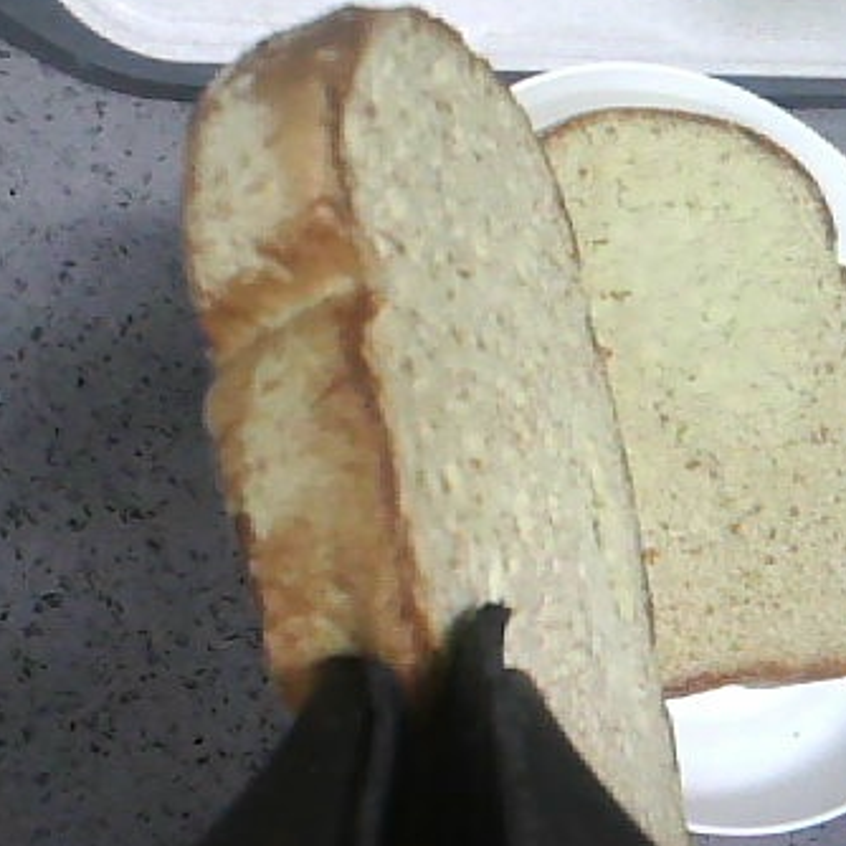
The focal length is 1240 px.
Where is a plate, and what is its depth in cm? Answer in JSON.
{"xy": [781, 758], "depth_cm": 29.0}
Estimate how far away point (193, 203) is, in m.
0.13
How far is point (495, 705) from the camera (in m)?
0.11
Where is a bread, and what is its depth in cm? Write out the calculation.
Location: (781, 553)
Endpoints: (683, 114), (807, 680)
Size in the image = sqrt((807 - 683)^2 + (680 - 114)^2) = 579 px
True size: about 13.9 cm
Distance = focal length * true size / size in the image = 1240 * 13.9 / 579 = 29.8 cm
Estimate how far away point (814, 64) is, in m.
0.35
